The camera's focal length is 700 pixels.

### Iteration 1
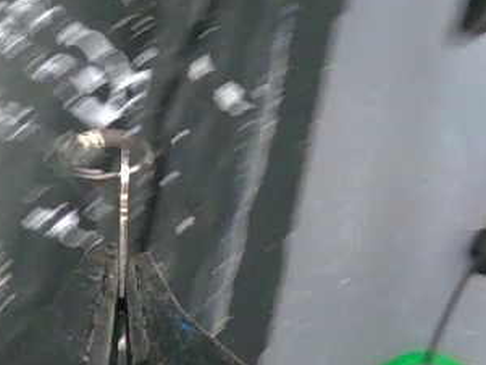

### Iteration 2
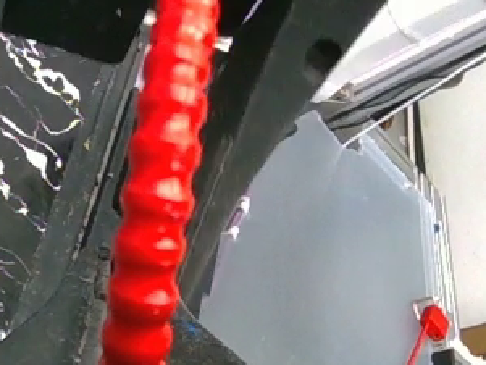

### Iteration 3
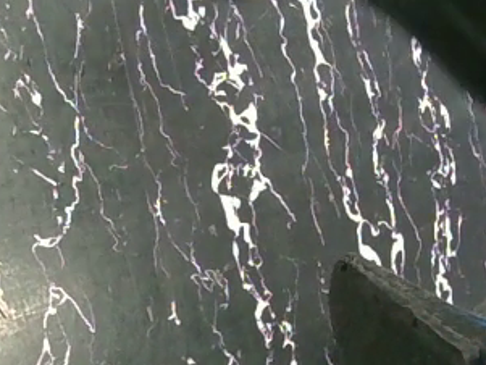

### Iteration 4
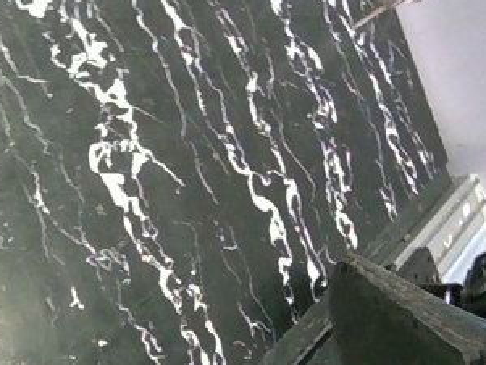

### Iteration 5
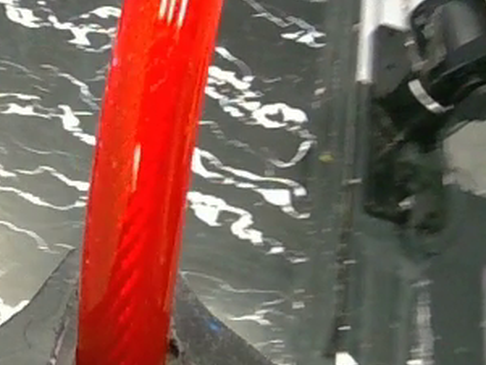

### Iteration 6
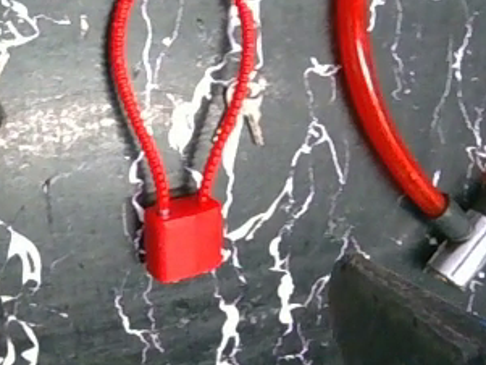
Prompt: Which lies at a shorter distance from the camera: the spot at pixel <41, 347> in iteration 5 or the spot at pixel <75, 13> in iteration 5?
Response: spot at pixel <41, 347> in iteration 5

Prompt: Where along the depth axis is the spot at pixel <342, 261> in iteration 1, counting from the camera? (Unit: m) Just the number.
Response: 0.537

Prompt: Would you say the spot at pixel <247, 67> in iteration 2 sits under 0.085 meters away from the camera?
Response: no

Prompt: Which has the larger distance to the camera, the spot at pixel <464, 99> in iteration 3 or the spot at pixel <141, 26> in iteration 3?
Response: spot at pixel <464, 99> in iteration 3

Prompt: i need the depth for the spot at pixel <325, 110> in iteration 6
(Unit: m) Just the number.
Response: 0.345

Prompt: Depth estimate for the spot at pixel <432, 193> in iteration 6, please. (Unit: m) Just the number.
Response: 0.379

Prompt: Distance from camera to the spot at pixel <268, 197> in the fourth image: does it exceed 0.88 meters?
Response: no

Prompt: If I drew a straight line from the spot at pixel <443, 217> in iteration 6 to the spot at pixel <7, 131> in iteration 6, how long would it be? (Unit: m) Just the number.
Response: 0.236

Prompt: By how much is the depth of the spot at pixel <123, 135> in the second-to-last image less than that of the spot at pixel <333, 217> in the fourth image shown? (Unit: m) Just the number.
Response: 0.605

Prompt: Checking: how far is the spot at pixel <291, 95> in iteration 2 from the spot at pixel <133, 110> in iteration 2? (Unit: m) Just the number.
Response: 0.449

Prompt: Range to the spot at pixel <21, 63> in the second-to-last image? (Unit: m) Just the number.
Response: 0.544

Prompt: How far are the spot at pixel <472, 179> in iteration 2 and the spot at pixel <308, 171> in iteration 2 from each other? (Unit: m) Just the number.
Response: 2.423

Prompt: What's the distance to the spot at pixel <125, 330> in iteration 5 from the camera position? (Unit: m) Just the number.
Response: 0.088

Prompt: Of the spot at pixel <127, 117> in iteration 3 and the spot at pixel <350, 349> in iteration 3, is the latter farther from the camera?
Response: no

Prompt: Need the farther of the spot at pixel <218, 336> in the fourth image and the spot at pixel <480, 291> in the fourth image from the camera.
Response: spot at pixel <480, 291> in the fourth image

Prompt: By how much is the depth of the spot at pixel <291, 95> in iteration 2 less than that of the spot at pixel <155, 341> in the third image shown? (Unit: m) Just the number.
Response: 0.277

